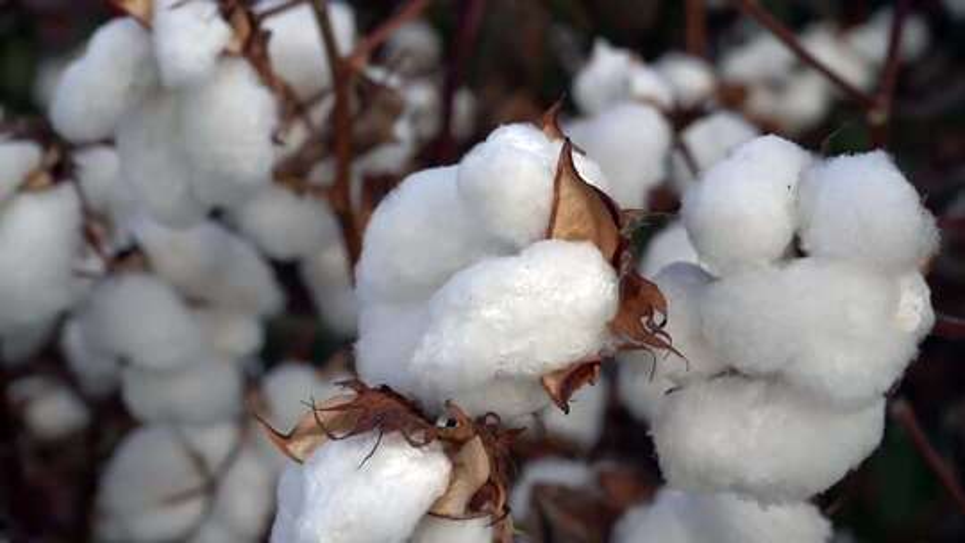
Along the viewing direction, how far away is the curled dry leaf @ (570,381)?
~0.441 m.
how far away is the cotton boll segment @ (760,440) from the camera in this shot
~0.463 m.
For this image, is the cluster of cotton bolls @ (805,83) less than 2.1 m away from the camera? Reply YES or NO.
YES.
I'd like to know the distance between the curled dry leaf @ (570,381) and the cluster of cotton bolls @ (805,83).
~0.436 m.
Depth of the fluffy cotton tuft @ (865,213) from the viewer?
~0.457 m.
